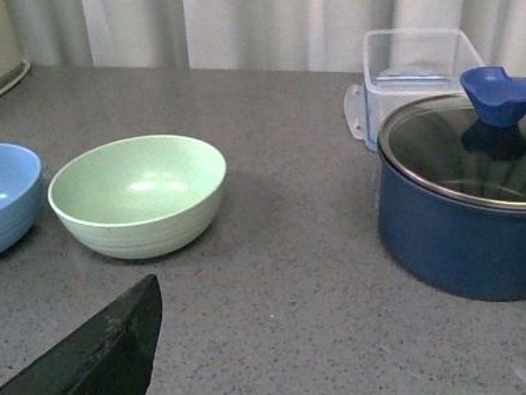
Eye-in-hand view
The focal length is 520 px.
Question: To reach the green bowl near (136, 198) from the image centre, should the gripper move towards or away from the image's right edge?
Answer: away from

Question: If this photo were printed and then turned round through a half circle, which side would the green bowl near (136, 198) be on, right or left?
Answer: right

